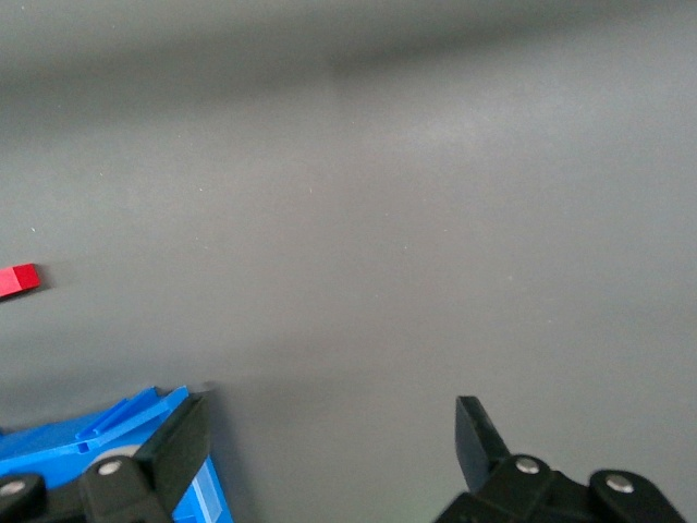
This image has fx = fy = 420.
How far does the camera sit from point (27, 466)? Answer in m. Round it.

About 0.56 m from the camera.

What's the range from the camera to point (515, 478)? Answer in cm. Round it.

It's about 10 cm away.

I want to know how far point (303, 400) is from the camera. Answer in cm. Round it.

Somewhere near 64 cm.

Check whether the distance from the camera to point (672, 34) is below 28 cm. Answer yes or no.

No.

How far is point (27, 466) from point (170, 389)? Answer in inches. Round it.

I'd say 8 in.

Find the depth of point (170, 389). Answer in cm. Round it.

Around 65 cm.

